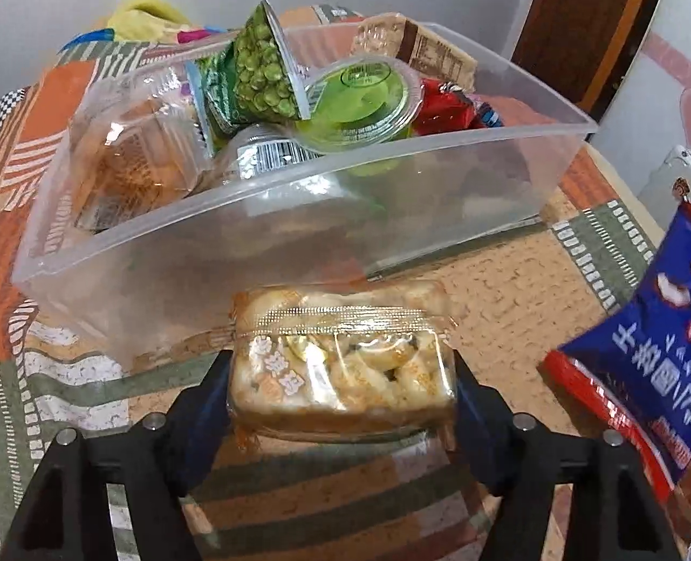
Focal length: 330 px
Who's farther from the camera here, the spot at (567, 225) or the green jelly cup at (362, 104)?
The spot at (567, 225)
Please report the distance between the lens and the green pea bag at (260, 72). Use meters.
0.116 m
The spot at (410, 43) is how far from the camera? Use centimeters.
15.2 cm
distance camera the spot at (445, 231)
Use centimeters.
15.2 cm
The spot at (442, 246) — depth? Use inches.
6.4 in
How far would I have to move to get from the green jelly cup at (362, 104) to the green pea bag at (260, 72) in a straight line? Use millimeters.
46 mm
